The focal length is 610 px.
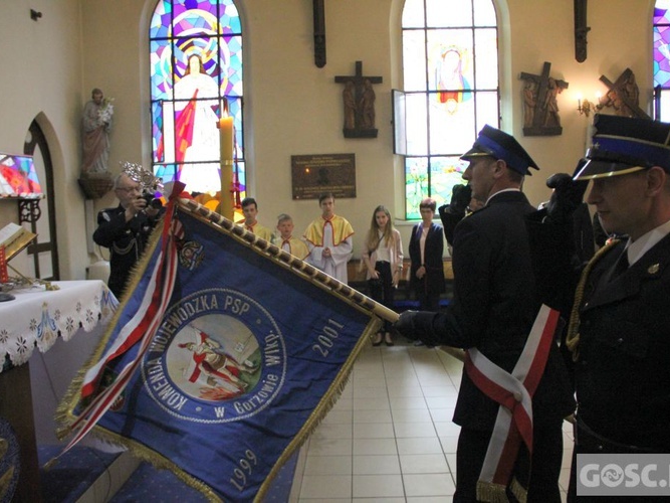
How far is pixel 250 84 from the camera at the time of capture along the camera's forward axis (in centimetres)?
742

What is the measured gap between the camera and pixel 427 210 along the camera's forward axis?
655 cm

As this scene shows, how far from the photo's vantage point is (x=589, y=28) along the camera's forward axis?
23.4 ft

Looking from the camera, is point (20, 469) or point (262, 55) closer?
point (20, 469)

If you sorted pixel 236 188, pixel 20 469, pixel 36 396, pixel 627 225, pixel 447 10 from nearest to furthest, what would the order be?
pixel 627 225 < pixel 20 469 < pixel 36 396 < pixel 236 188 < pixel 447 10

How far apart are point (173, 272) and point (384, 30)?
603 cm

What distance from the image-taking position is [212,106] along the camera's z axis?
770cm

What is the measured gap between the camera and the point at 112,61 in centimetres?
740

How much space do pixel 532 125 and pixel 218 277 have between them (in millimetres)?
6189

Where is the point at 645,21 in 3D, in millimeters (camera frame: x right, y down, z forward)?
(3720, -2751, 7327)

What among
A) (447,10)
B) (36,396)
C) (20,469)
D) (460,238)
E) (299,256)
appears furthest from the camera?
(447,10)

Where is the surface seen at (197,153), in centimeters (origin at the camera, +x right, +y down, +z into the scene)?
(-173, -123, 769)

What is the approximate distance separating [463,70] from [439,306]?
315cm

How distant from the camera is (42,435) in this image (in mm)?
2971

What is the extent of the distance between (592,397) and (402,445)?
7.57 feet

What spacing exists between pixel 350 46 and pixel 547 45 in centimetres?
238

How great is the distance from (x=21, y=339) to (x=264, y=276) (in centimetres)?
95

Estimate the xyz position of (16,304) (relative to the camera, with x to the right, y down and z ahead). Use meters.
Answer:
(-1.17, 0.19, 2.24)

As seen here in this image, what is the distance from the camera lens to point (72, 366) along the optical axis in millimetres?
3069

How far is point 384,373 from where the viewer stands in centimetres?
525

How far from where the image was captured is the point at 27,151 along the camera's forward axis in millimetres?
6290

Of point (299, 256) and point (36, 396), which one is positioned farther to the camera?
point (299, 256)
